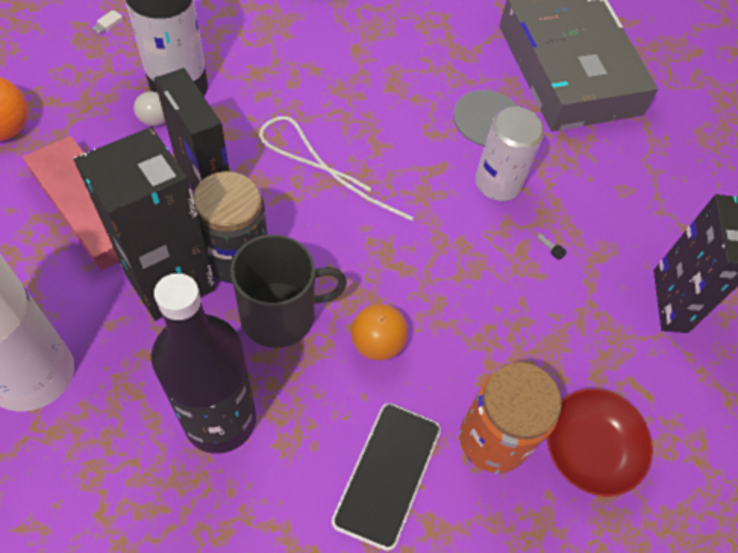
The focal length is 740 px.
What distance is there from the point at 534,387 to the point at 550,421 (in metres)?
0.039

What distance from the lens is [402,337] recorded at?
844 millimetres

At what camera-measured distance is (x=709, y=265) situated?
806mm

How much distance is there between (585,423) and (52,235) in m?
0.669

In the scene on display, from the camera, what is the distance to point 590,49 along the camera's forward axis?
107.7cm

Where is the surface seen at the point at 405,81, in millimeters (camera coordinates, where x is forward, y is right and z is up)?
(1096, 56, 285)

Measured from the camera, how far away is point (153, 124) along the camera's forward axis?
1005mm

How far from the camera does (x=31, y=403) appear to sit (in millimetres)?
816

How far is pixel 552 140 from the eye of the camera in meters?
1.064

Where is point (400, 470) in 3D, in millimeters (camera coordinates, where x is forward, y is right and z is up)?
(810, 36, -213)

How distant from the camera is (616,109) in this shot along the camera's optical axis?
3.500 ft

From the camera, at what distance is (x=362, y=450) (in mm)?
819

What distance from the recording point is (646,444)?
2.698 ft

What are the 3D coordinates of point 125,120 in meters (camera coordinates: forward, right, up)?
(1.023, -0.313, 0.203)

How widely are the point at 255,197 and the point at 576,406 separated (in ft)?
1.432
